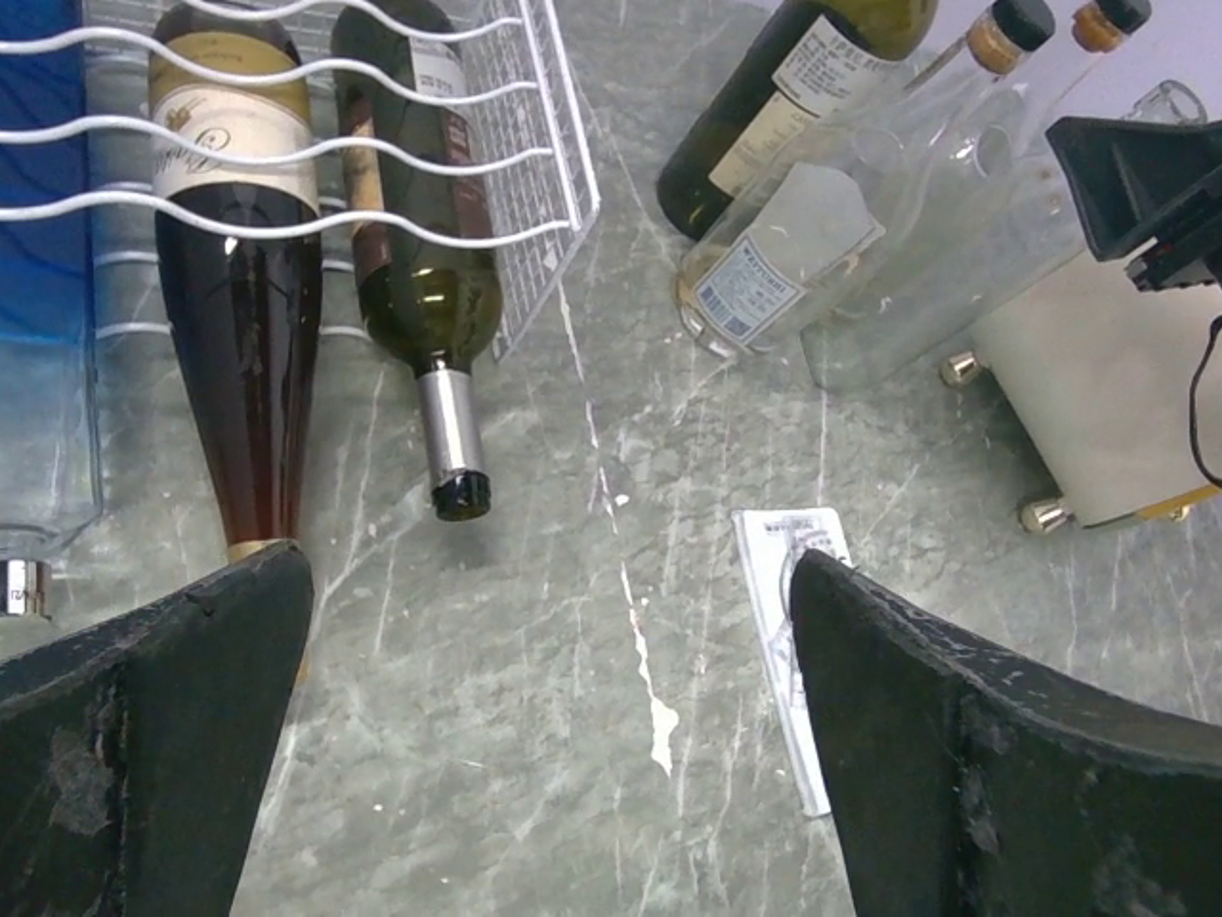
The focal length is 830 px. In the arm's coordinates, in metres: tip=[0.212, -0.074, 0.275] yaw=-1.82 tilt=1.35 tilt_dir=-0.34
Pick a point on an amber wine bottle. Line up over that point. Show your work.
Amber wine bottle: at (243, 344)
Going straight down, the gripper lands at: (329, 732)
Error right in the picture ~ -0.068 m
Error up in the picture ~ 0.152 m
Picture right, in the arm's axes = (cos(yaw), sin(yaw)) = (cos(-1.82), sin(-1.82)) = (-0.247, -0.969)
Picture up, in the arm's axes = (-sin(yaw), cos(yaw)) = (0.969, -0.247)
Move = error right * picture right + error up * picture up = -0.068 * (-0.247, -0.969) + 0.152 * (0.969, -0.247) = (0.164, 0.028) m
Target = tip + move = (0.212, -0.074) + (0.164, 0.028) = (0.376, -0.046) m
Distance to move = sqrt(0.164**2 + 0.028**2) = 0.166 m
Lined up to begin with (within 0.02 m)? 0.166 >= 0.02, so no
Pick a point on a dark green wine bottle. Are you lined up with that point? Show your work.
Dark green wine bottle: at (426, 287)
Going straight down, the gripper lands at: (329, 732)
Error right in the picture ~ 0.008 m
Error up in the picture ~ 0.201 m
Picture right, in the arm's axes = (cos(yaw), sin(yaw)) = (cos(-1.82), sin(-1.82)) = (-0.247, -0.969)
Picture up, in the arm's axes = (-sin(yaw), cos(yaw)) = (0.969, -0.247)
Move = error right * picture right + error up * picture up = 0.008 * (-0.247, -0.969) + 0.201 * (0.969, -0.247) = (0.193, -0.057) m
Target = tip + move = (0.212, -0.074) + (0.193, -0.057) = (0.405, -0.131) m
Distance to move = sqrt(0.193**2 + (-0.057)**2) = 0.201 m
Lined up (within 0.02 m)? 0.201 >= 0.02, so no
